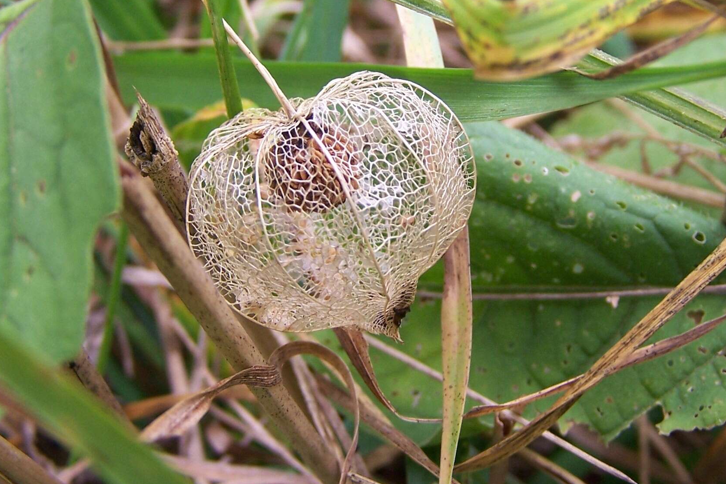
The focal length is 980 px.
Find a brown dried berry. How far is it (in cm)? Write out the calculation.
Pixel: (311, 165)
Opposite edges: (261, 168), (359, 163)
Apparent span = sqrt((359 - 261)^2 + (168 - 163)^2) = 98 px
Real span: about 1.1 cm
Depth = focal length * real span / apparent span = 980 * 1.1 / 98 = 11.0 cm
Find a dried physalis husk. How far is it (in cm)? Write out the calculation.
Pixel: (330, 204)
Opposite edges: (207, 265), (467, 139)
Apparent span = sqrt((467 - 207)^2 + (265 - 139)^2) = 289 px
Real span: about 3.3 cm
Depth = focal length * real span / apparent span = 980 * 3.3 / 289 = 11.2 cm
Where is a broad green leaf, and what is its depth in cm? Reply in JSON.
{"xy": [595, 252], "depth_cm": 14.4}
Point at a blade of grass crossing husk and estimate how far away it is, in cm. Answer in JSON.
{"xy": [453, 354], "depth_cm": 12.3}
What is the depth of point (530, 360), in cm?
14.4
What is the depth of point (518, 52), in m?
0.10
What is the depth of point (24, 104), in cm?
9.4
